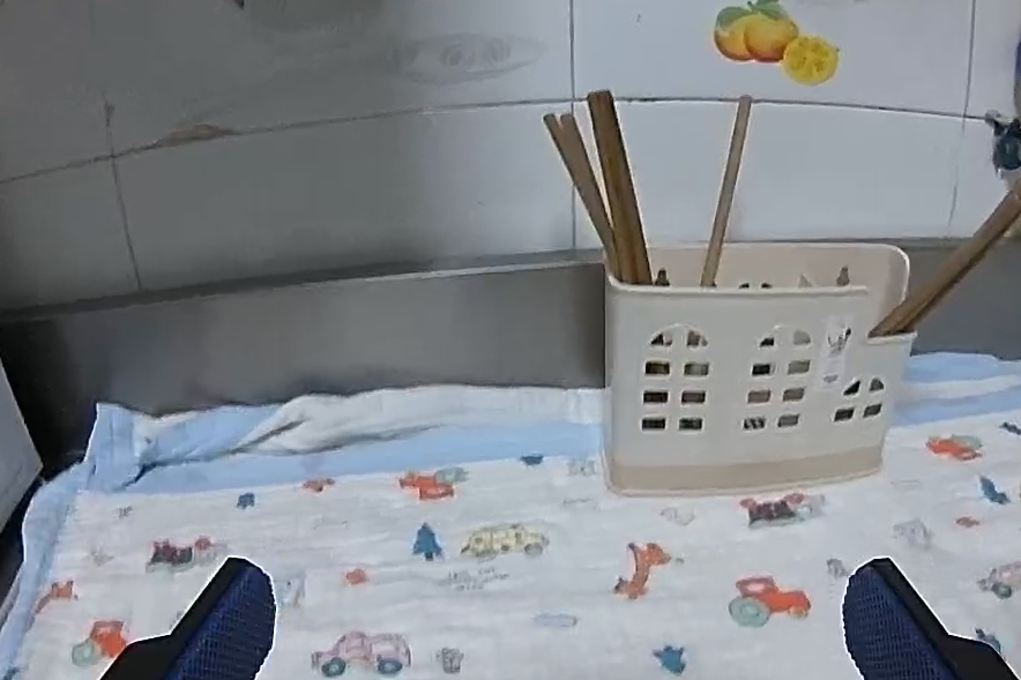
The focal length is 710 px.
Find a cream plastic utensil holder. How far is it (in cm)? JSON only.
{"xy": [746, 386], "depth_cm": 40.5}
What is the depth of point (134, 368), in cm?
47.0
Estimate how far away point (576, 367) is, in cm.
52.3
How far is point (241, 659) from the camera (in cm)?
9.3
